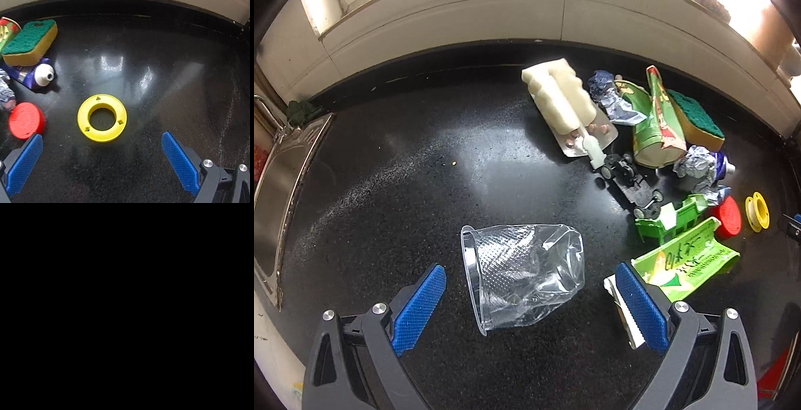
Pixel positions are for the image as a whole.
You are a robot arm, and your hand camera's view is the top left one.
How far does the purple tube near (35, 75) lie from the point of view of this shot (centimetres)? About 16.5 cm
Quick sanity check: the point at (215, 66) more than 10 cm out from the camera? Yes
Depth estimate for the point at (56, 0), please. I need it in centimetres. About 21.1 cm
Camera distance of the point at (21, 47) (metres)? About 0.156 m
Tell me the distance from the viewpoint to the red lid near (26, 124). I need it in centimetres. About 15.0 cm
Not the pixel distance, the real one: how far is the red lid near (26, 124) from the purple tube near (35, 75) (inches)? About 2.6 in
